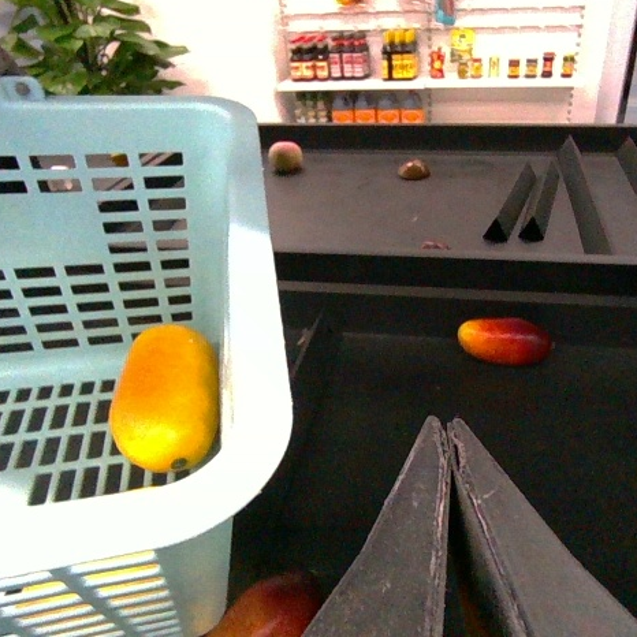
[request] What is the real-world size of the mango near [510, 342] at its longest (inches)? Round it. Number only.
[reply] 5
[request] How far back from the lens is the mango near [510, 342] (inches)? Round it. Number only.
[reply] 28
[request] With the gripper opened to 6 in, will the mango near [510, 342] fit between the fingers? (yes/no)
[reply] Yes.
